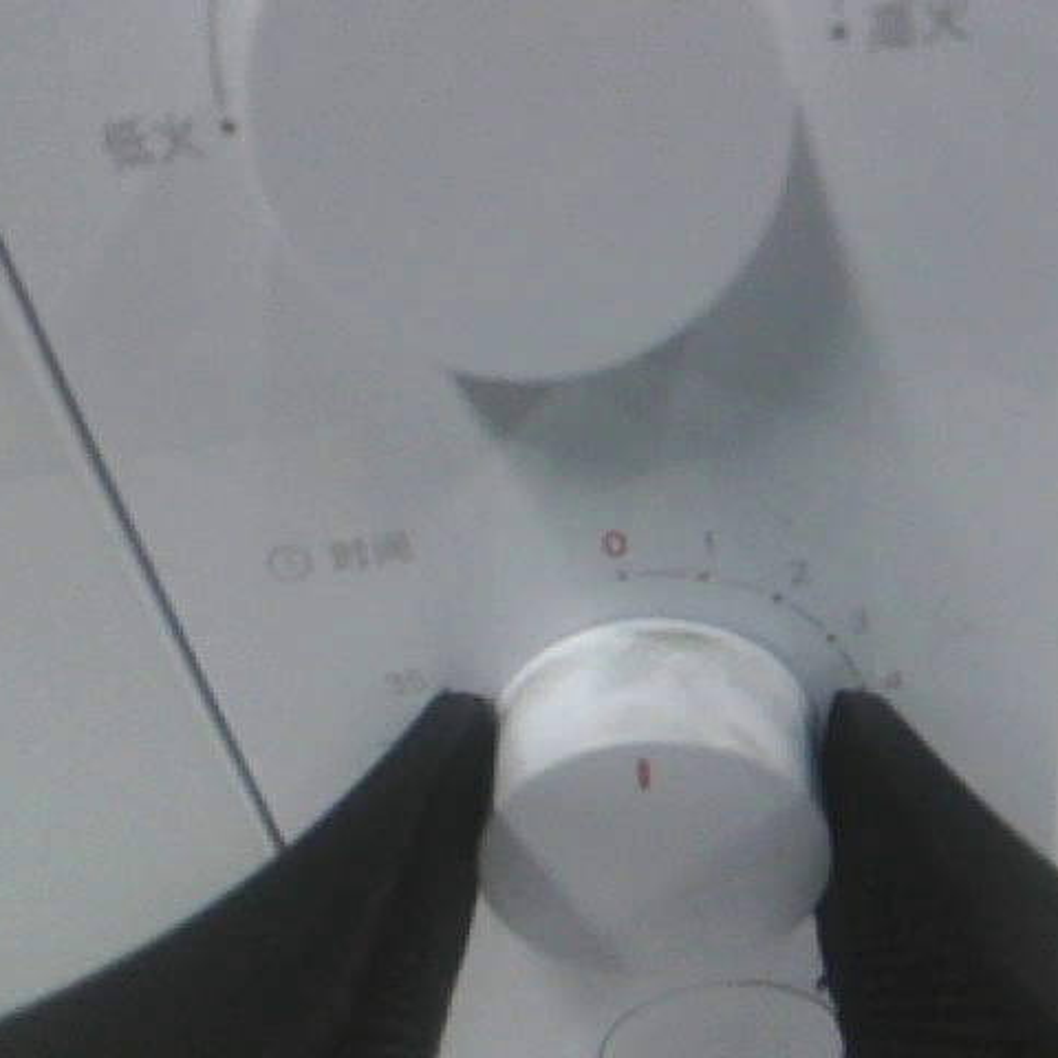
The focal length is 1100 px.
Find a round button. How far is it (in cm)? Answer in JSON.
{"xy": [521, 188], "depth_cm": 6.9}
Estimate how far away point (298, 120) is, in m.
0.07
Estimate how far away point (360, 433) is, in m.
0.09
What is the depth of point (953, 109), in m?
0.09
